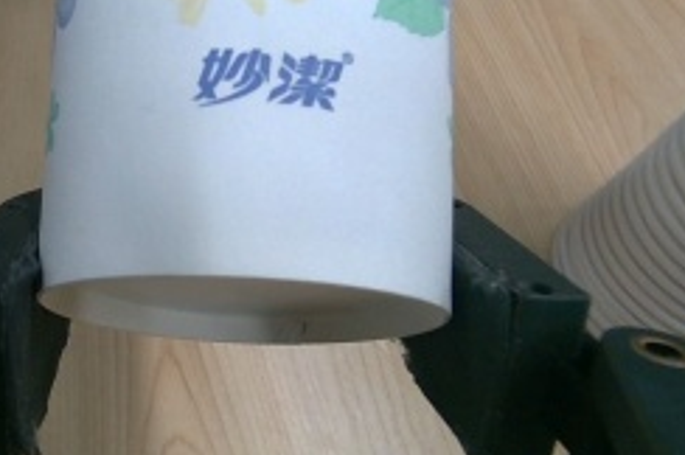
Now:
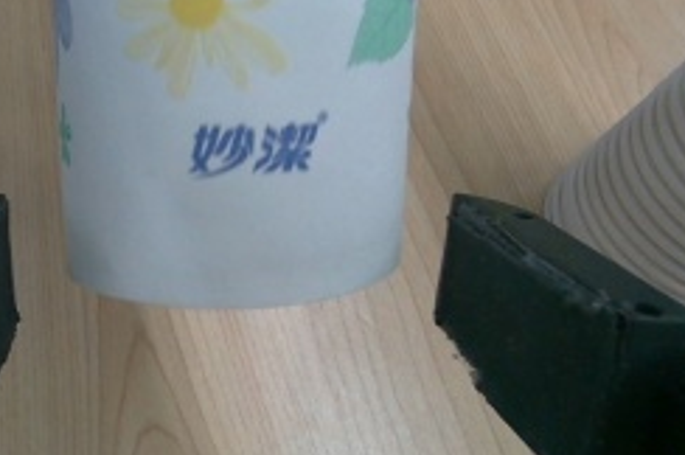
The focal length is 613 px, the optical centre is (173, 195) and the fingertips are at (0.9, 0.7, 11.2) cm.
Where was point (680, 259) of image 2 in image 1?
[684, 300]
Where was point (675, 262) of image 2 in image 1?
[679, 303]
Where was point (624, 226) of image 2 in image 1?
[630, 267]
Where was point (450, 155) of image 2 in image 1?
[463, 196]
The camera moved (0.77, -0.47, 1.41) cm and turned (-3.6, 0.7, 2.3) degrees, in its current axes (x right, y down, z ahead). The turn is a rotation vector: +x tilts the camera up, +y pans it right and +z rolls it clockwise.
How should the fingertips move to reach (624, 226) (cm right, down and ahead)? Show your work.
Same point in image 1: (630, 267)
Lens distortion: small
With the camera's turn undone = (630, 267) rotated by (3.6, -0.7, -2.3) degrees = (618, 210)
Shift in y = 210 - 226 = -16 px
Pixels from centre = 210 - 195 = 15 px
Depth = (focal length × move down - pixels from centre × move ahead) / shift = (613 × (-0.47) - 15 × 1.41) / (-16) = (-288.11 - 21.15) / (-16) = -309.26 / (-16) = 19.3 cm
Right of the camera ≈ 14.4 cm
Down from the camera ≈ 1.0 cm
Offset = (right, down, depth) - fingertips = (14.4, 1.0, 19.3) - (0.9, 0.7, 11.2) = (13.5, 0.3, 8.1) cm
Would closing now pinch that exact spot? no
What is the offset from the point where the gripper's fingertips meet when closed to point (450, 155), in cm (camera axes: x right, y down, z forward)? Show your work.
Same point in image 1: (463, 196)
Lens distortion: small
With the camera's turn undone = (463, 196) rotated by (3.6, -0.7, -2.3) degrees = (454, 146)
Shift in y = 146 - 155 = -9 px, too small to triangulate
Estimated depth ≈ 23.7 cm
Right of the camera = (x - centre x) × depth / focal length = (450 - 173) × 23.7 / 613 = 10.7 cm
Down from the camera = (y - centre y) × depth / focal length = (155 - 195) × 23.7 / 613 = -1.5 cm
Offset = (right, down, depth) - fingertips = (10.7, -1.5, 23.7) - (0.9, 0.7, 11.2) = (9.8, -2.2, 12.5) cm
Would closing now pinch that exact spot? no
